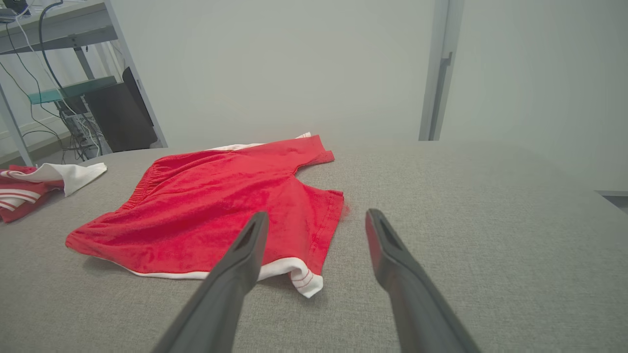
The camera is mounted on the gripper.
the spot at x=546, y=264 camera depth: 21.9 centimeters
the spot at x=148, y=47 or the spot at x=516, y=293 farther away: the spot at x=148, y=47
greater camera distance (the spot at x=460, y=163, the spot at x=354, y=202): the spot at x=460, y=163
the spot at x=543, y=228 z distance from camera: 25.7 centimeters
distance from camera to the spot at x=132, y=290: 23.9 centimeters
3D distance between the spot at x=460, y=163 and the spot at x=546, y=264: 20.7 centimeters
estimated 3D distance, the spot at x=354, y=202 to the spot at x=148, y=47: 91.1 centimeters
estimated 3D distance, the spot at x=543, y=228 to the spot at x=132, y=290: 44.0 centimeters
